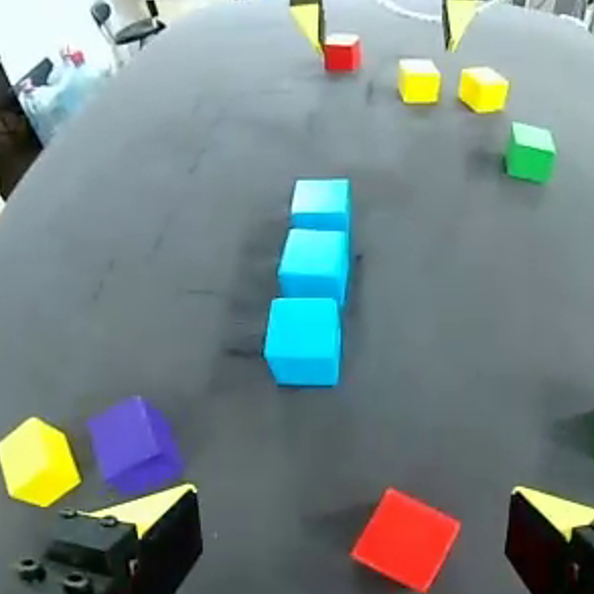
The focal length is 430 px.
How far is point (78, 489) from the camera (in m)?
0.176
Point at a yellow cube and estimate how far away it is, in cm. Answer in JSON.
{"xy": [37, 461], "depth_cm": 15.3}
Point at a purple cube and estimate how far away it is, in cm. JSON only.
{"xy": [136, 455], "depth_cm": 15.8}
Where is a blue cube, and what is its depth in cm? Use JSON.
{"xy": [303, 337], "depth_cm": 18.3}
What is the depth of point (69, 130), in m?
0.355
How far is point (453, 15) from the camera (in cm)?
22.0
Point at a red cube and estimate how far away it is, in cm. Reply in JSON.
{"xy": [406, 540], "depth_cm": 14.1}
